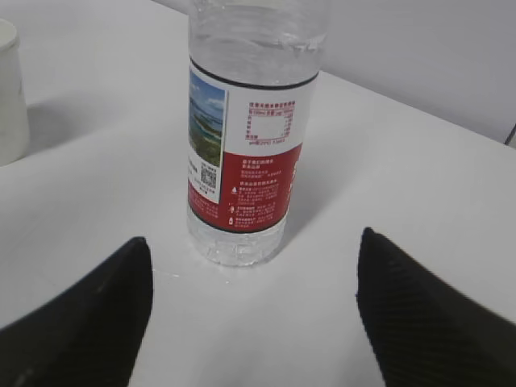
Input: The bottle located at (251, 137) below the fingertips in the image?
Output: No.
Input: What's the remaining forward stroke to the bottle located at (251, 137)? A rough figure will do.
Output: Roughly 0.08m ahead of the tips.
